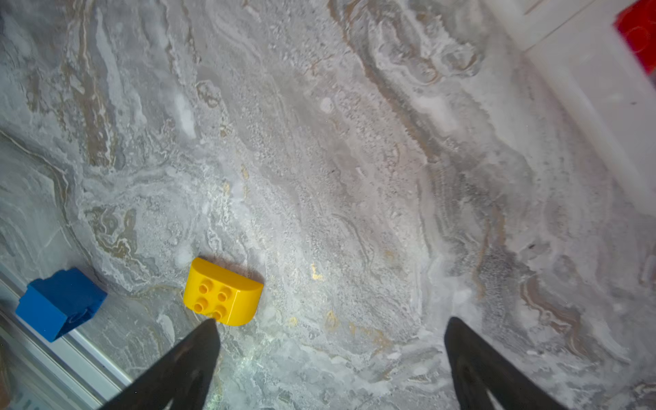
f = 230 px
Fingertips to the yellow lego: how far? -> Approximately 0.12 meters.
